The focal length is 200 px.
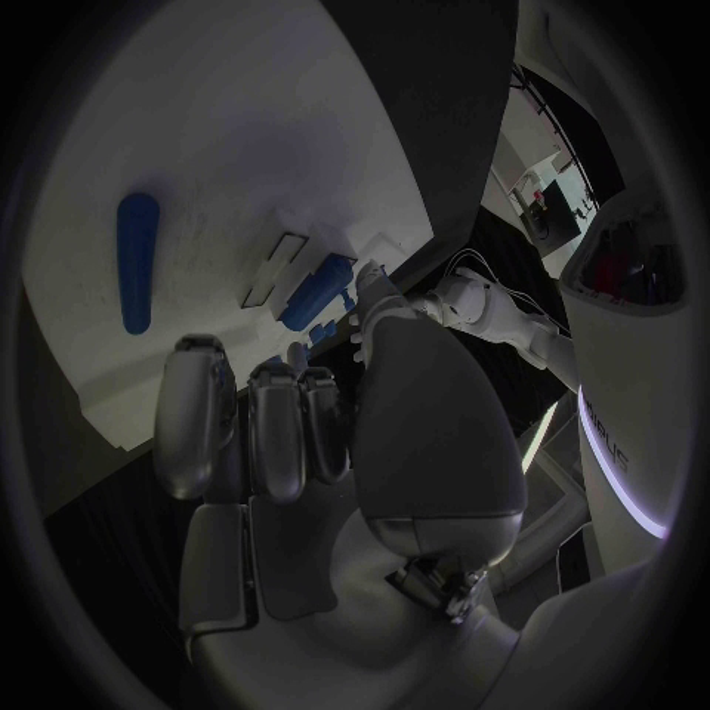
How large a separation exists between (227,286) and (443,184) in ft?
0.652

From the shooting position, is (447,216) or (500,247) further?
(500,247)

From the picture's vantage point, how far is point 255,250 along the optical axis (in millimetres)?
95

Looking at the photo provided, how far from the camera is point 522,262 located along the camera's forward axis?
90.7 cm

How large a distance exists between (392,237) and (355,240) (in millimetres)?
61

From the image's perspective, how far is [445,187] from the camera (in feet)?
0.534

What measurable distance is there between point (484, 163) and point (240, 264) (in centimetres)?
26.0

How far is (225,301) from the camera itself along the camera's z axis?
11.1 cm

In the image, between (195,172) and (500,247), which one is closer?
(195,172)

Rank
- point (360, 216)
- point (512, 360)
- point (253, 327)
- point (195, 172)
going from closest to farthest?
point (195, 172)
point (360, 216)
point (253, 327)
point (512, 360)

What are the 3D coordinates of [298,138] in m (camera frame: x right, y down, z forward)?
(-0.020, -0.067, 0.059)

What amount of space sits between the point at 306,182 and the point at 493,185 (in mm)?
1588

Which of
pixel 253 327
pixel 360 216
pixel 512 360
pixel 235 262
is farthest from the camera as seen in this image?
pixel 512 360

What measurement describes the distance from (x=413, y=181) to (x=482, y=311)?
0.375 metres

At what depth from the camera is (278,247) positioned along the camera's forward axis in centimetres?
9.7

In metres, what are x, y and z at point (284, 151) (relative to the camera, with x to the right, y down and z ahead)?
(-0.025, -0.064, 0.061)

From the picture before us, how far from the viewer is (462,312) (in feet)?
1.234

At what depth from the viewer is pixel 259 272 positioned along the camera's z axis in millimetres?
110

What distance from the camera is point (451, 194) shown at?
7.41 inches

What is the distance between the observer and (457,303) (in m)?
0.367

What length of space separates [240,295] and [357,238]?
96 mm

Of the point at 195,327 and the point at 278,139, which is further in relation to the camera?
the point at 195,327

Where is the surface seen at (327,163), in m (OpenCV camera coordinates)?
(-0.010, -0.072, 0.078)
